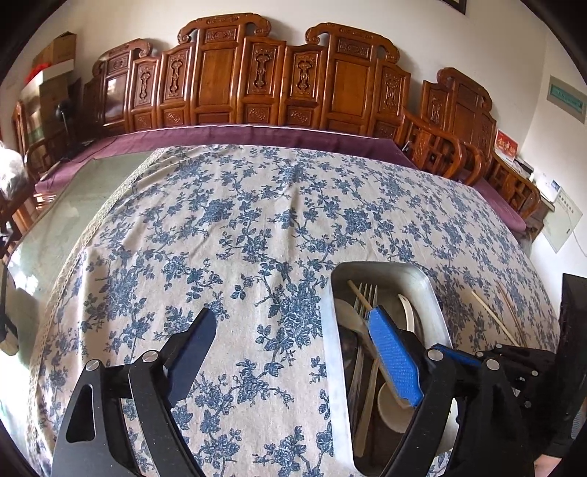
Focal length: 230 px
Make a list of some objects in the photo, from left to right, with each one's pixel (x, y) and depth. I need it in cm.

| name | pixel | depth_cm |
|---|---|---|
| floral tablecloth | [254, 236] | 31.4 |
| wooden spoon | [347, 317] | 22.2 |
| metal fork | [369, 291] | 24.6 |
| purple seat cushion | [385, 150] | 93.6 |
| white spoon | [397, 417] | 14.5 |
| metal tray | [408, 280] | 24.6 |

